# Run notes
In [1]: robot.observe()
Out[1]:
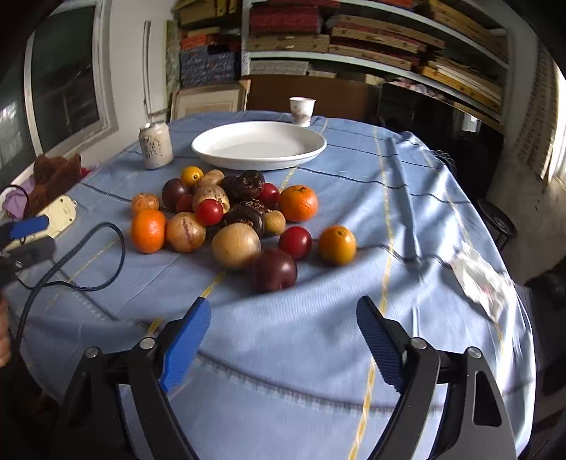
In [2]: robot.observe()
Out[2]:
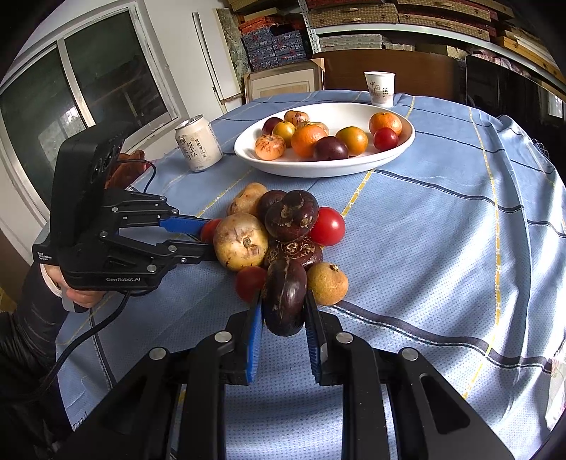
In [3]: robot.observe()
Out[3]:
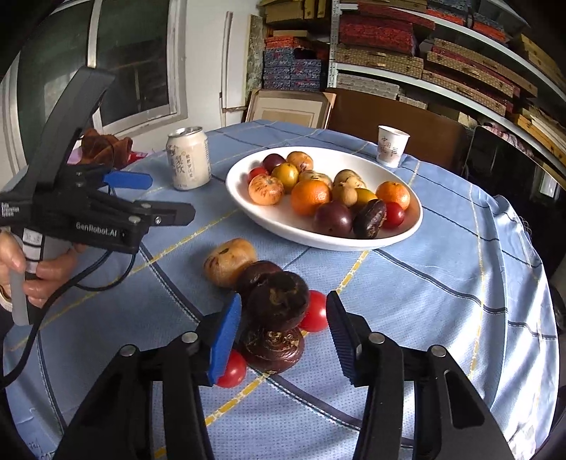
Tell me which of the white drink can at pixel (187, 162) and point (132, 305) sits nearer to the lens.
point (132, 305)

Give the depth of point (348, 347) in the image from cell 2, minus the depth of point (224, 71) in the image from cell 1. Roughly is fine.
-115 centimetres

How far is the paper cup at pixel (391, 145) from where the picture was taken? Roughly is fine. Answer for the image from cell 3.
40 centimetres

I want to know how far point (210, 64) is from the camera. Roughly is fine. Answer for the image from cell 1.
119 centimetres

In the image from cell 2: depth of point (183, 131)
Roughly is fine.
29 centimetres

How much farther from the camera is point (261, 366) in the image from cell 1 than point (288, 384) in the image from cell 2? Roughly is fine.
2 centimetres

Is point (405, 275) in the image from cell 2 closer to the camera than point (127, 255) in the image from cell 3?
yes

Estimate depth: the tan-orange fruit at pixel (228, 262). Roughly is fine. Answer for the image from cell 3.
16 centimetres

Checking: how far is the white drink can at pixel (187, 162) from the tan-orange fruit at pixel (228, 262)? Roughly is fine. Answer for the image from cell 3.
20 centimetres

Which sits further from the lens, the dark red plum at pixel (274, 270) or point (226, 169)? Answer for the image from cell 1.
point (226, 169)

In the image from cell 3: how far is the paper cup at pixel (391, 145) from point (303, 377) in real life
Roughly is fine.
46 centimetres

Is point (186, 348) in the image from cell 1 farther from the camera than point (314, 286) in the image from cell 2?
no

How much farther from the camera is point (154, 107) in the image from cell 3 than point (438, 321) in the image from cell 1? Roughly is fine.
87 centimetres

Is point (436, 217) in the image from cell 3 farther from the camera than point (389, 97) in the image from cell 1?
no

